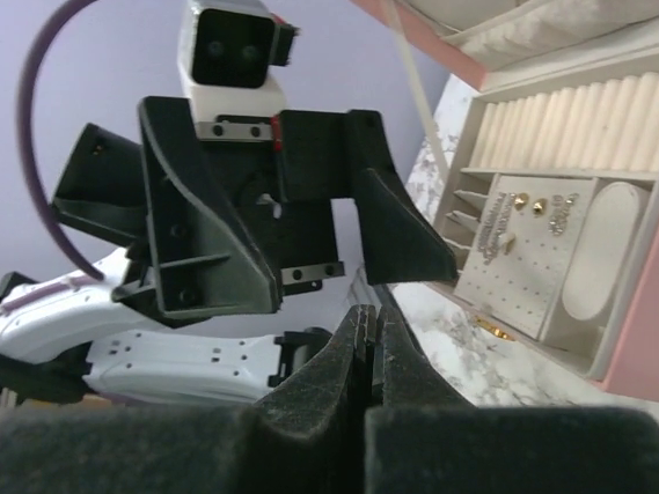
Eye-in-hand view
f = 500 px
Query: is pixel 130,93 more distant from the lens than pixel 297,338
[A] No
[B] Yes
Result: B
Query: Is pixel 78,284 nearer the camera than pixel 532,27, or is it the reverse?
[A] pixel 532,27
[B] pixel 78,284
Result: A
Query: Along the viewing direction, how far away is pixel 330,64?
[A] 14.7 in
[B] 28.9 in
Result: B
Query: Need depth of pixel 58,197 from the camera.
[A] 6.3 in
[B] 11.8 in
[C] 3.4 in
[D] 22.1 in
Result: B
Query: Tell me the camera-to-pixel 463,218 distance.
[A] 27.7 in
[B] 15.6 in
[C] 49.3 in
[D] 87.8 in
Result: B
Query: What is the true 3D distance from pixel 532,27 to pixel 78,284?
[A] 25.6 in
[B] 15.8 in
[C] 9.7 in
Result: B
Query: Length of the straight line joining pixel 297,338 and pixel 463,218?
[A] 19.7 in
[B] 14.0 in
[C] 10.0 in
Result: C
